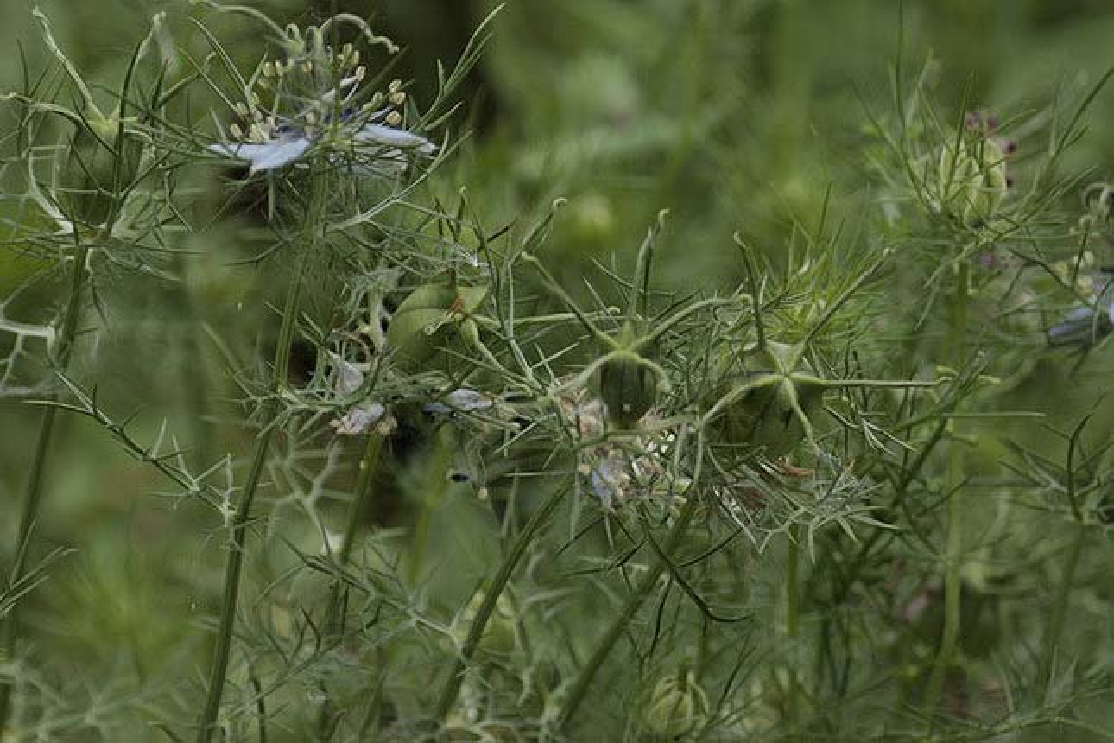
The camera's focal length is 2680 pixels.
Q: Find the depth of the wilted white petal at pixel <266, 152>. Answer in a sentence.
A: The depth is 469 mm.
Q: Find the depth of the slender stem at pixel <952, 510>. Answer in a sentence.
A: The depth is 587 mm.
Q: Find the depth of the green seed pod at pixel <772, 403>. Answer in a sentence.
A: The depth is 459 mm.
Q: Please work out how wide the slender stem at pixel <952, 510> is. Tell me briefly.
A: Something like 3 mm.
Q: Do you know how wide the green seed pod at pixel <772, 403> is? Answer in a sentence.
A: My estimate is 15 mm.
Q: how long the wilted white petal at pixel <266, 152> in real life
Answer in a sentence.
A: That's around 17 mm.
